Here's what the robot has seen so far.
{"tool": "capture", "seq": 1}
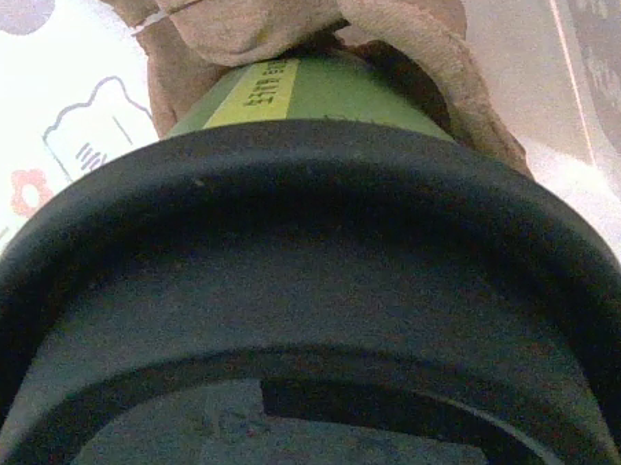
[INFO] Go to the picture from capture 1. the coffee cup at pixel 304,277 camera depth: 2.0 inches.
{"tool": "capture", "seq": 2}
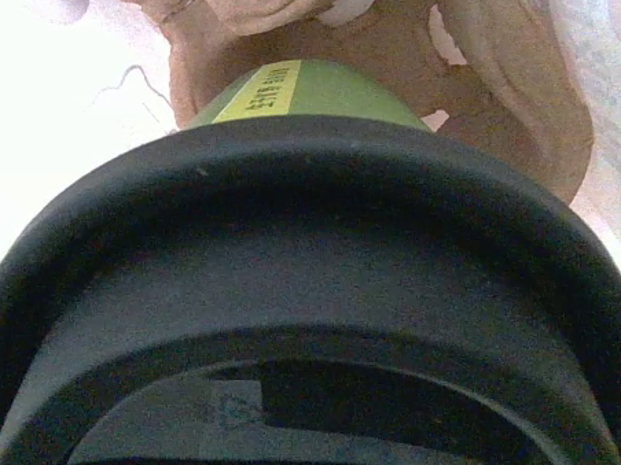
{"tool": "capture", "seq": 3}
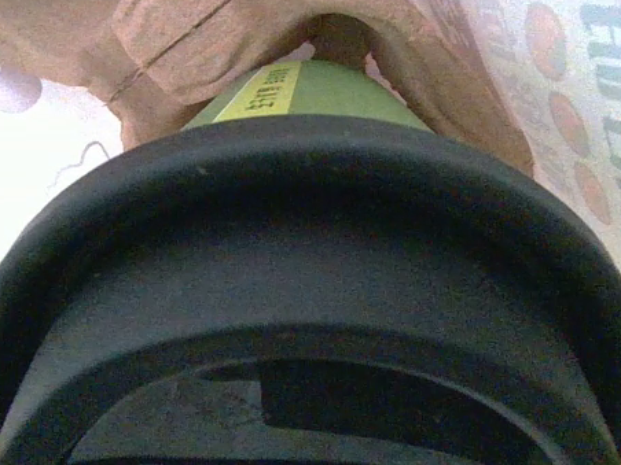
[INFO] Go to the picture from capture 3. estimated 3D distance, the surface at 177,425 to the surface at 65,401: 0.6 inches.
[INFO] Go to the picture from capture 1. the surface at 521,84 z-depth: 6.8 inches.
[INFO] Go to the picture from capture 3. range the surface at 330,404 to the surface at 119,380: 1.0 inches.
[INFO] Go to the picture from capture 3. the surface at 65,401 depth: 2.2 inches.
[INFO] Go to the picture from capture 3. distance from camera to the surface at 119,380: 2.2 inches.
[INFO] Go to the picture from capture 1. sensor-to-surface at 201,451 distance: 2.5 inches.
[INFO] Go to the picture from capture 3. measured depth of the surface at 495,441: 2.7 inches.
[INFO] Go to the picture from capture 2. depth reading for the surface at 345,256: 2.4 inches.
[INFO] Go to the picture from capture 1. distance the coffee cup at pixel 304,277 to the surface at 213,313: 0.4 inches.
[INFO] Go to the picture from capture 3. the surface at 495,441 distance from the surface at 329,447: 0.8 inches.
